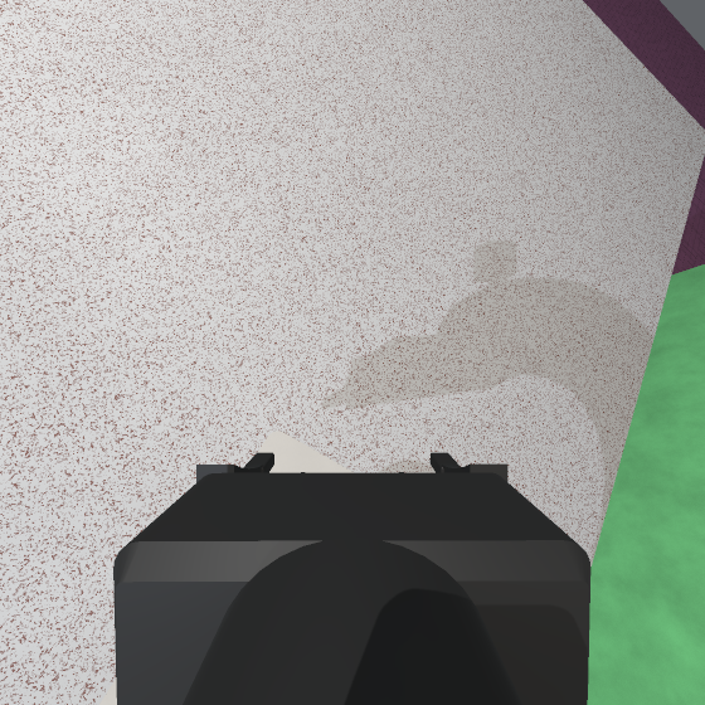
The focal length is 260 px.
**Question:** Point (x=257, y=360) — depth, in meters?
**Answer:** 0.196 meters

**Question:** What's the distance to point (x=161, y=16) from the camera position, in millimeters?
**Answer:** 230 millimeters

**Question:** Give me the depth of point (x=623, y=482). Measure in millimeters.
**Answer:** 488 millimeters

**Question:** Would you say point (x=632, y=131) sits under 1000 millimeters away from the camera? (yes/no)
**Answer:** Yes

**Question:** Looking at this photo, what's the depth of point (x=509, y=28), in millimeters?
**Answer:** 372 millimeters

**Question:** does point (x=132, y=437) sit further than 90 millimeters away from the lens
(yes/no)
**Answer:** Yes

